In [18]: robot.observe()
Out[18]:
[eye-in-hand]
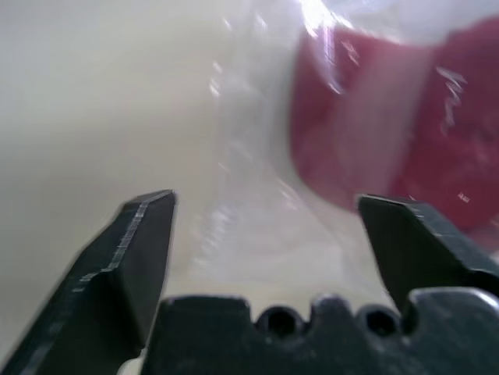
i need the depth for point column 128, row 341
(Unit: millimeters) 66 millimetres
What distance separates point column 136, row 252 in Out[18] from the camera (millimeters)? 67 millimetres
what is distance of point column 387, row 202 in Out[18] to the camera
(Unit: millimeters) 84 millimetres
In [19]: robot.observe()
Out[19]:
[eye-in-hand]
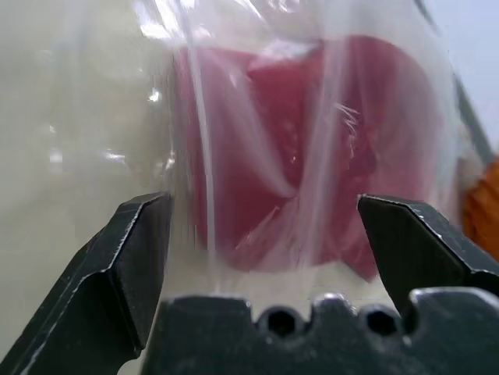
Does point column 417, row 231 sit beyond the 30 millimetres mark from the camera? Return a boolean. True
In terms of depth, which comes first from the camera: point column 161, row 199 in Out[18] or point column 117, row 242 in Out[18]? Point column 117, row 242 in Out[18]
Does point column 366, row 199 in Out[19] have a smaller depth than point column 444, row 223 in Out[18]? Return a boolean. False
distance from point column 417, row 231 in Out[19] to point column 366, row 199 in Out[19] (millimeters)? 28 millimetres
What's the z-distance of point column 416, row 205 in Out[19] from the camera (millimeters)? 77 millimetres
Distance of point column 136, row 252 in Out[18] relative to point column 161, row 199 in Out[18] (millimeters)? 25 millimetres
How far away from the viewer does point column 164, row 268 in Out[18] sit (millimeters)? 85 millimetres
